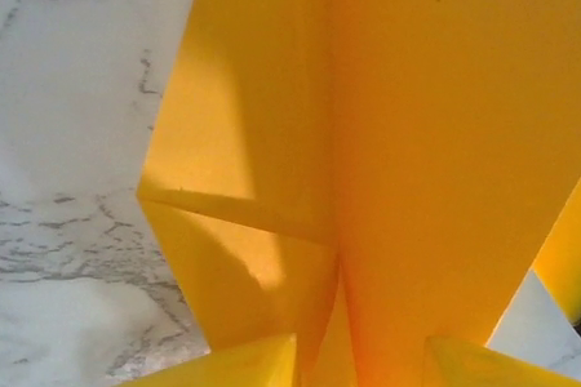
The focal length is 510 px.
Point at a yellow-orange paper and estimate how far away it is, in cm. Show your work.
Pixel: (403, 74)
Edge pixels: (190, 15), (553, 220)
Size in pixels = √((553 − 190)² + (220 − 15)²) = 417 px
True size ≈ 7.2 cm
Depth = focal length × true size ÷ size in pixels = 510 × 7.2 ÷ 417 = 8.8 cm
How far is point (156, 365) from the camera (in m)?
0.10
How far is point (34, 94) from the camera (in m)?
0.08
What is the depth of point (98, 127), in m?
0.09
